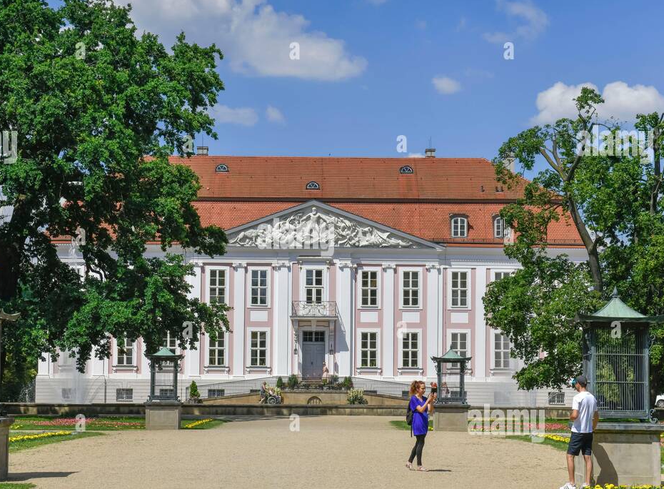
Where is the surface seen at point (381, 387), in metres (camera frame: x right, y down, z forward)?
(2.63, 7.59, 61.64)

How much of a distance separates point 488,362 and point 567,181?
23.8m

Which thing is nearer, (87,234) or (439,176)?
(87,234)

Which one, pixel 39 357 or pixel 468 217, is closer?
pixel 39 357

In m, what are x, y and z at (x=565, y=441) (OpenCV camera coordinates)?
(5.82, 4.91, 29.12)

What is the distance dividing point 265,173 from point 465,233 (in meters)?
12.3

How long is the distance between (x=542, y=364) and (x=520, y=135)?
27.2 ft

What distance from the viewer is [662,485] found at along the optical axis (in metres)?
17.3

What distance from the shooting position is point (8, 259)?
131 feet

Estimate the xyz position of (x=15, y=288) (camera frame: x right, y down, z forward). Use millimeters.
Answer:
(-10934, 1514, 39841)

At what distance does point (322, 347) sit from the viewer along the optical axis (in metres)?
64.3

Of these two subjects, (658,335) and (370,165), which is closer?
(658,335)

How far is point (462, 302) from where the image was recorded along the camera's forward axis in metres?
65.3

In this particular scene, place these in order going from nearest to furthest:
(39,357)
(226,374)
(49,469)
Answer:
1. (49,469)
2. (39,357)
3. (226,374)

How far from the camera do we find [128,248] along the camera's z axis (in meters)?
38.7

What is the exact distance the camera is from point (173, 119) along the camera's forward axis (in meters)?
40.0

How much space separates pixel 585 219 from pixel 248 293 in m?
26.3

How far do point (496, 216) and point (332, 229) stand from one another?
931 centimetres

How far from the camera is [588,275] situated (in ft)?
142

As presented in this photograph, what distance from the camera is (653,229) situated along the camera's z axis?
134 ft

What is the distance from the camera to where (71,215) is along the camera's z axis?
38777 mm

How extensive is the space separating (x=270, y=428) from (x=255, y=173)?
110 ft

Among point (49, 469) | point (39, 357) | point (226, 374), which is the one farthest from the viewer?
point (226, 374)
